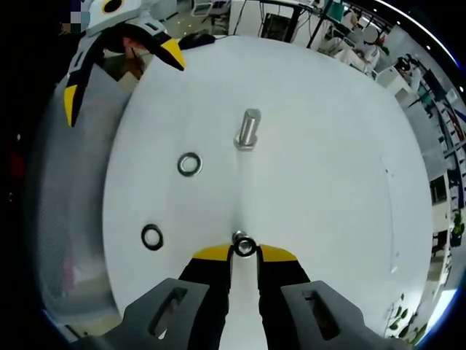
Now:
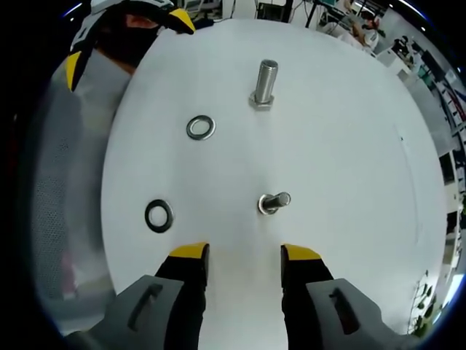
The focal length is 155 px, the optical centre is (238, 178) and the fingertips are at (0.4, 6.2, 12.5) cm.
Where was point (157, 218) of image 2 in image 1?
[151, 238]
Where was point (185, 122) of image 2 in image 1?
[176, 158]
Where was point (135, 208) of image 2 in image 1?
[132, 227]
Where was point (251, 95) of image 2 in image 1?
[236, 137]
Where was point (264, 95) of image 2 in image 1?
[248, 138]
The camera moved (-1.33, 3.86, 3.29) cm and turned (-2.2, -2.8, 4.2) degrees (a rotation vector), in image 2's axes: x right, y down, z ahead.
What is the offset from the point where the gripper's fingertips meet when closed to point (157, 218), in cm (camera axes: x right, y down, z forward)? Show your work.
In image 1: (151, 238)
Lens distortion: too large to triangulate
Depth ≈ 14.6 cm
Right of the camera ≈ -8.7 cm
Down from the camera ≈ 4.3 cm
Offset = (right, down, depth) − fingertips = (-8.7, 4.3, 14.6) − (0.4, 6.2, 12.5) = (-9.1, -1.9, 2.1) cm
Between the fingers? no
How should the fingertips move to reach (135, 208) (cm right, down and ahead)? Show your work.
In image 1: (132, 227)
Lens distortion: too large to triangulate
Depth ≈ 14.8 cm
Right of the camera ≈ -12.0 cm
Down from the camera ≈ 3.4 cm
Offset = (right, down, depth) − fingertips = (-12.0, 3.4, 14.8) − (0.4, 6.2, 12.5) = (-12.4, -2.8, 2.3) cm
Between the fingers? no
